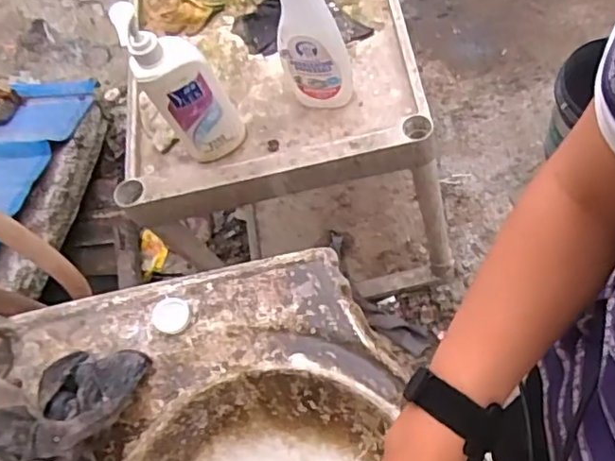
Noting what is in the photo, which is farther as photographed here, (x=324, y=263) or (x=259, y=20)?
(x=259, y=20)

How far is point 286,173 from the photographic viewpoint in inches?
32.29

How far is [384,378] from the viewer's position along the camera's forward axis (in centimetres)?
53.5

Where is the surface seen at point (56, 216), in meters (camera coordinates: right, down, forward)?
(-0.566, -0.033, 1.490)

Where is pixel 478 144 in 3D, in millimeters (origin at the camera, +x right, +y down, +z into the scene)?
(431, -218, 1451)

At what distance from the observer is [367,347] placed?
21.67 inches

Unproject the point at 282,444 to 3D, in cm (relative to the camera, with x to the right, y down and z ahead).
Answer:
(-2.0, 20.5, 58.7)

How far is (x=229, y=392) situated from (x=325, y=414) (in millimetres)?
90

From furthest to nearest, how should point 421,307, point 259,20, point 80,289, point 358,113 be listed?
point 421,307
point 259,20
point 358,113
point 80,289

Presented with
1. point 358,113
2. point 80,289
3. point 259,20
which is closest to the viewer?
point 80,289

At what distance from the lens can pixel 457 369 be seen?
0.353 metres

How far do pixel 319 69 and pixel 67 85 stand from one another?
1161 millimetres

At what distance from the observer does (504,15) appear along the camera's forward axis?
1587 mm

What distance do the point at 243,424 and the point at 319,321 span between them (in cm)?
12.2

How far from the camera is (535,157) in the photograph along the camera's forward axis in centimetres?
138.8

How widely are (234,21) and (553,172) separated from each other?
0.763 metres

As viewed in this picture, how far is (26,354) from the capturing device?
58.5 cm

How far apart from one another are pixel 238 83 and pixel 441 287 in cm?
61.2

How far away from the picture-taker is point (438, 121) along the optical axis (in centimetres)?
149.3

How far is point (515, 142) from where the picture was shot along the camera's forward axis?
142.4 cm

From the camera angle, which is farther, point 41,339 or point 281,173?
point 281,173

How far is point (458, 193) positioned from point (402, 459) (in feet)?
3.648

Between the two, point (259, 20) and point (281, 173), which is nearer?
point (281, 173)
